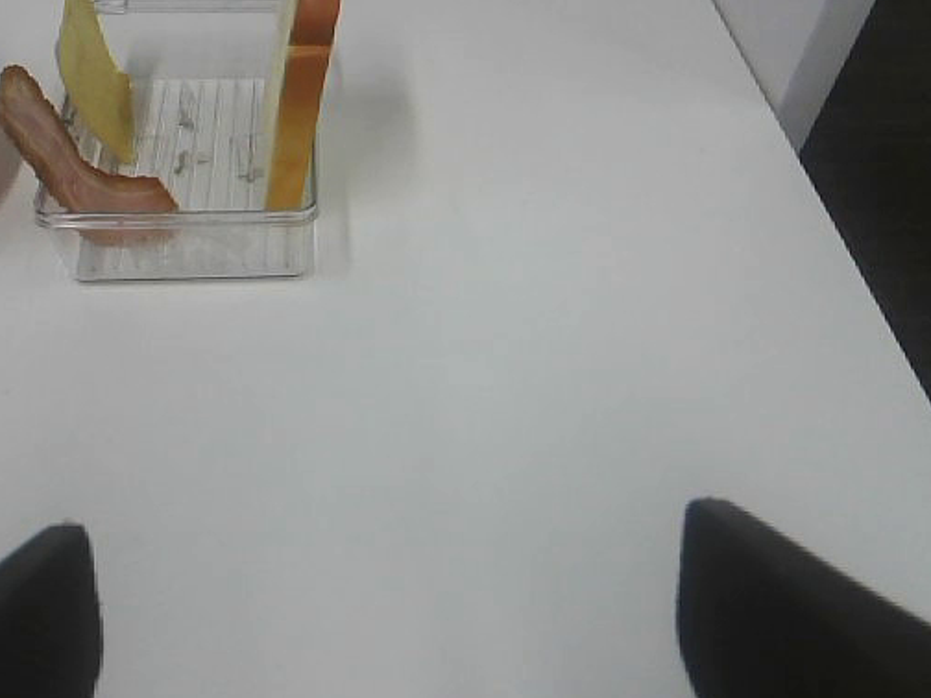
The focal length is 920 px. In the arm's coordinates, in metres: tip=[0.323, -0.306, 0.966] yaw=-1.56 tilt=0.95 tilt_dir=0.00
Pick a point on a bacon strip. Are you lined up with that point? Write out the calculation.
Bacon strip: at (85, 189)
Where the gripper would land if it went straight down: below the picture
Gap right in the picture ≈ -0.128 m
Gap up in the picture ≈ 0.267 m
Picture right, in the arm's axes = (cos(yaw), sin(yaw)) = (cos(-1.56), sin(-1.56)) = (0.011, -1.000)
Picture up, in the arm's axes = (-sin(yaw), cos(yaw)) = (1.000, 0.011)
Move = gap right * picture right + gap up * picture up = -0.128 * (0.011, -1.000) + 0.267 * (1.000, 0.011) = (0.266, 0.131) m
New position = tip + move = (0.323, -0.306) + (0.266, 0.131) = (0.589, -0.175) m
Distance to move = sqrt(0.266^2 + 0.131^2) = 0.297 m
Lined up (within 0.02 m)? 0.297 >= 0.02, so no
